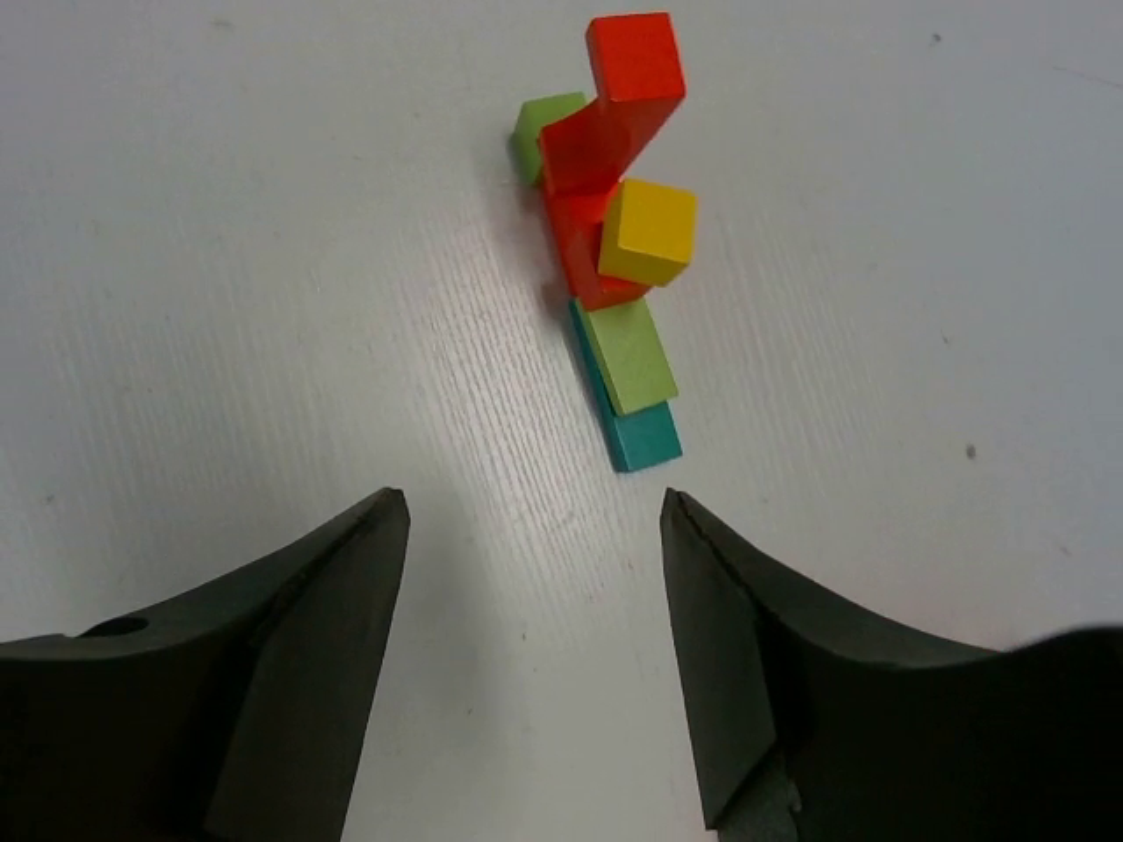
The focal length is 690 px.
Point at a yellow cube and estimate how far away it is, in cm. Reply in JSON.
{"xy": [650, 220], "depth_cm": 21.8}
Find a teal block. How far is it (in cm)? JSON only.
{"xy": [641, 437], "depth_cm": 27.8}
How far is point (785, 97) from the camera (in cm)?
31.7
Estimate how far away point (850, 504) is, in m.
0.313
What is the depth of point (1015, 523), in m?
0.334
